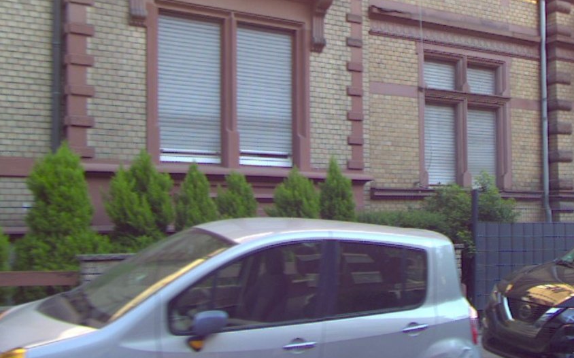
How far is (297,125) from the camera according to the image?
34.3 feet

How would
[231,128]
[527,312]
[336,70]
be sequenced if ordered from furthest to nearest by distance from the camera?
[336,70] → [231,128] → [527,312]

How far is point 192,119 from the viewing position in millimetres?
9896

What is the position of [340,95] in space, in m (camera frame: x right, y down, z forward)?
(0.87, -1.29, 10.84)

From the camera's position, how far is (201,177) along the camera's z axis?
338 inches

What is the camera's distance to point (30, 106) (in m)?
8.95

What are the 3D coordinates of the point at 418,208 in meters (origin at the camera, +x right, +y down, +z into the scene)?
(1.99, 0.42, 9.95)

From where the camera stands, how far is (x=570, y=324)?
19.2 feet

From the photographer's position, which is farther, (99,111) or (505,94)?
(505,94)

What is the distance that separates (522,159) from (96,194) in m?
8.15

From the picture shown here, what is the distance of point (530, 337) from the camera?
6051 mm

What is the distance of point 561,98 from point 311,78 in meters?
5.59

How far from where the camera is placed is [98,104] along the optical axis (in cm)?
912

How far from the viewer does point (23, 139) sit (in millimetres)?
8912

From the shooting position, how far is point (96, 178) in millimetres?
9050

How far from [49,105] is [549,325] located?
6566 mm

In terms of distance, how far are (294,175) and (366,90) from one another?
9.73ft

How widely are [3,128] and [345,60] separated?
5.14m

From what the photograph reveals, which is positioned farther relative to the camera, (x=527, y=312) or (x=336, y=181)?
(x=336, y=181)

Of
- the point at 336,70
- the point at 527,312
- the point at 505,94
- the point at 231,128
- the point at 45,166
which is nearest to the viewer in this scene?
the point at 527,312

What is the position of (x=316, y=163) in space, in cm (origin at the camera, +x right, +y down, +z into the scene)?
(48, -23, 1056)

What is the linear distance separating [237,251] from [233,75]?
244 inches

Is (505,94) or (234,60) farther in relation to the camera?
(505,94)
